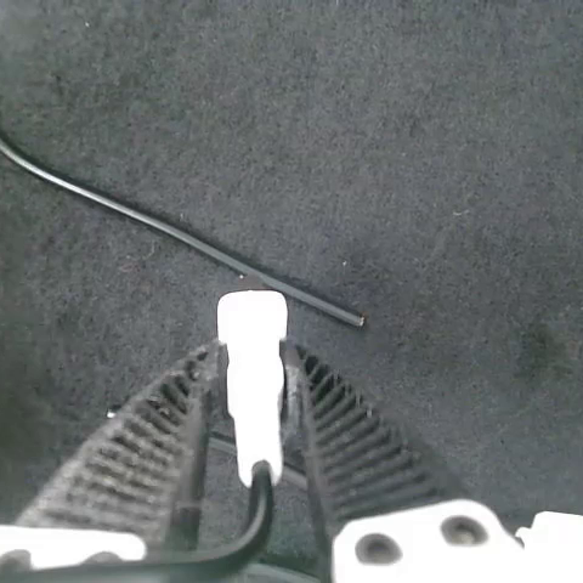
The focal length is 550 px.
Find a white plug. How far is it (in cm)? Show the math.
Position in the image: (252, 316)
Opposite edges: (252, 290), (252, 468)
Size in pixels = 468 - 290 = 178 px
Physical size ~ 4.2 cm
Depth = focal length * physical size / size in pixels = 550 * 4.2 / 178 = 13.0 cm
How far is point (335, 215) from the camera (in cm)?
17.0
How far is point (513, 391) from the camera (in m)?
0.179
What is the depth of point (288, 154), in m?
0.167
